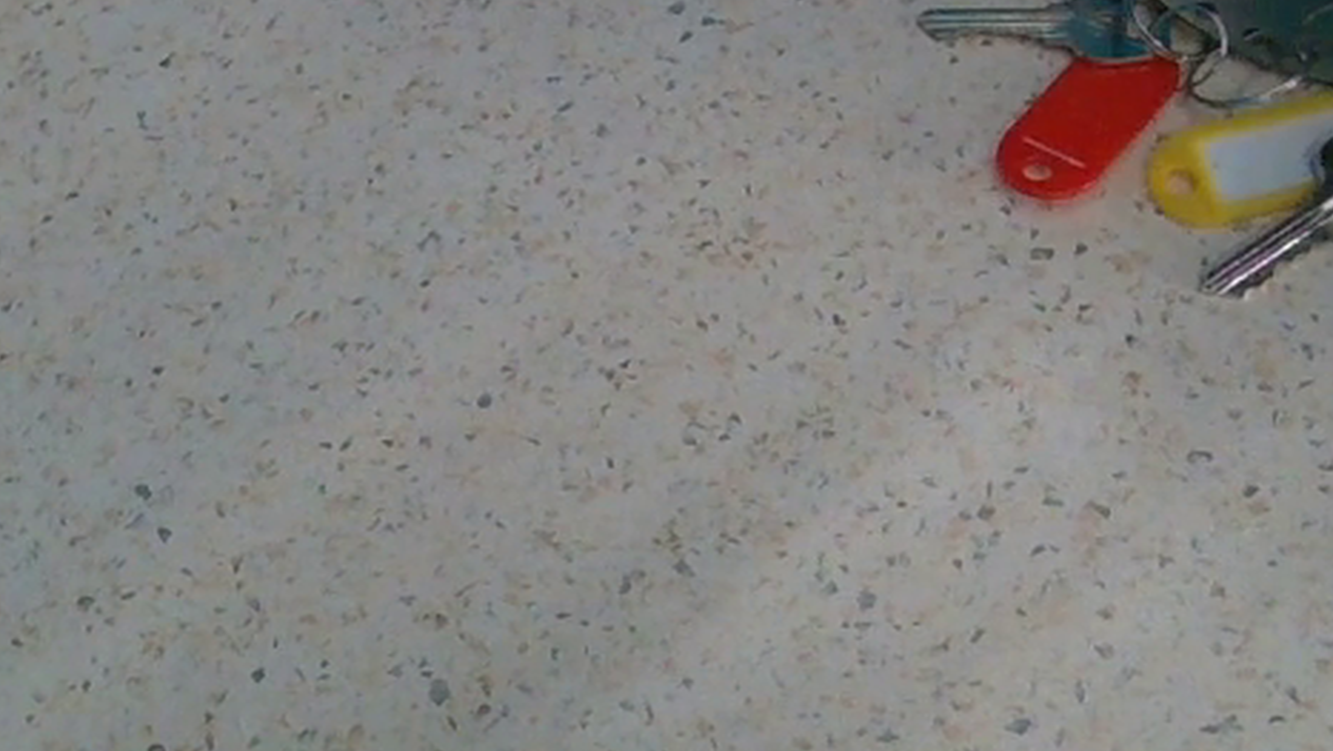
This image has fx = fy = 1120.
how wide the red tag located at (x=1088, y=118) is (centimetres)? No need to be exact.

2 cm.

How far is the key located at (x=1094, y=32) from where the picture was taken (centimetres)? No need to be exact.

25 cm.

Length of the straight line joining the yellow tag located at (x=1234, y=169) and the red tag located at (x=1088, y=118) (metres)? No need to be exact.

0.03 m.

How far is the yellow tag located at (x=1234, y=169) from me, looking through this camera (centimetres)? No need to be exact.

23 cm.

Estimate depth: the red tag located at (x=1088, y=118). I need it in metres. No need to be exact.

0.24 m.

